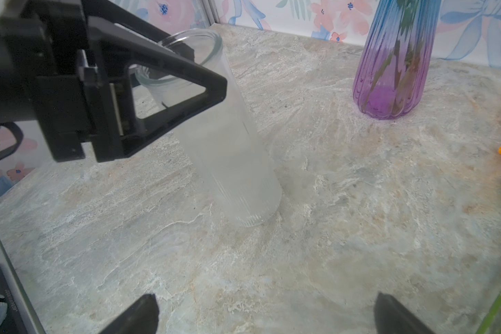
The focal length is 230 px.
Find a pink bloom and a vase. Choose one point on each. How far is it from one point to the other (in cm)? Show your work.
Pink bloom: at (170, 1), depth ≈ 65.0 cm
Vase: at (390, 78), depth ≈ 34.2 cm
Difference in the image plane ≈ 55.6 cm
Depth difference = 65.0 − 34.2 = 30.8 cm
Straight-line distance = √(difference in the image plane² + depth difference²) = √(55.6² + 30.8²) = 63.6 cm
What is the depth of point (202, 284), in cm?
29.9
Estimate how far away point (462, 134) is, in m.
0.34
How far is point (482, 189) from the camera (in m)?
0.30
